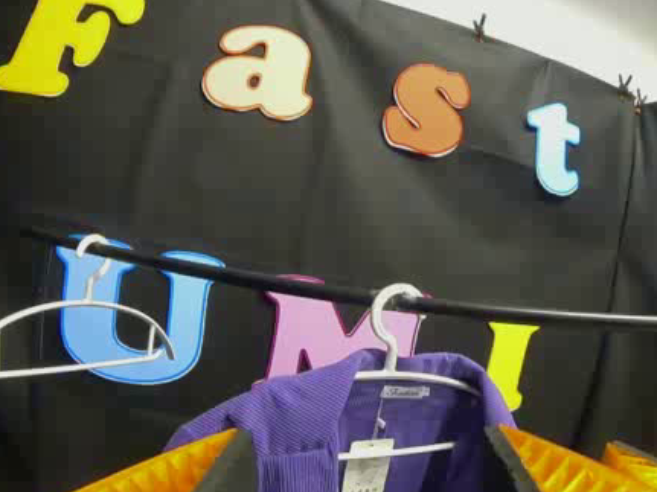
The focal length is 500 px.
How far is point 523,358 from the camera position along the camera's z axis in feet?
3.487

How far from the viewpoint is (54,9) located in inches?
32.54

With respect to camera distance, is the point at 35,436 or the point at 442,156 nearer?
the point at 35,436

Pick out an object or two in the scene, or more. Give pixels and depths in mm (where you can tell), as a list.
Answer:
- white hanger (404, 369)
- empty hanger (61, 346)
- black rail (465, 308): 411 mm

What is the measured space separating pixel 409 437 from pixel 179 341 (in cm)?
52.6

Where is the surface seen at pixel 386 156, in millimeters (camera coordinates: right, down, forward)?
(121, -215, 1003)

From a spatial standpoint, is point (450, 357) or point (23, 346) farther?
point (23, 346)

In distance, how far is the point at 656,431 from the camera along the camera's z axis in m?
0.918

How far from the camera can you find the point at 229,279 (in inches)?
19.47

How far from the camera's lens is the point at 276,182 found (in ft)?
3.090

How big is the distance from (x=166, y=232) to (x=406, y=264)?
48.3cm

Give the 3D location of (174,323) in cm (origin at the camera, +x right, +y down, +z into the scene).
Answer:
(-28.3, 16.4, 85.8)

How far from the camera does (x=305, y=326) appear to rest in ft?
2.976

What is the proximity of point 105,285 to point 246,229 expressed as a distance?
29.7cm

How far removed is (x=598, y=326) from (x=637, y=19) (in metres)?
2.013

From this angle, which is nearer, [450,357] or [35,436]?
[450,357]

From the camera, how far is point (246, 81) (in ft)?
3.076

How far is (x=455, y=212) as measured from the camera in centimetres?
102.9
